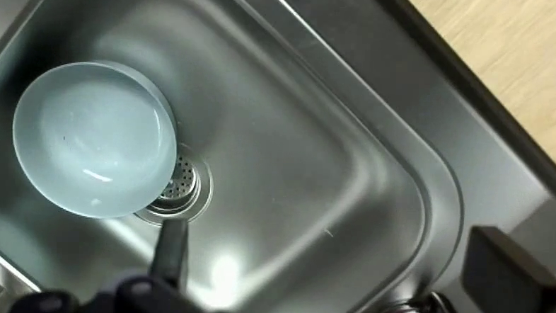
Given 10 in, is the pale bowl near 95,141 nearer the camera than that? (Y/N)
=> N
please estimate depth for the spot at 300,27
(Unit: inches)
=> 17.0 in, roughly.
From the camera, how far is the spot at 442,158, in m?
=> Roughly 0.468 m.
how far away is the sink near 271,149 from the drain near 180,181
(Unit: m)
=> Roughly 0.121 m in a straight line.
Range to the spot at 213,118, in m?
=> The camera is 0.608 m from the spot at 213,118.
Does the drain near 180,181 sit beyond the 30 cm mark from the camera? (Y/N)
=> Y
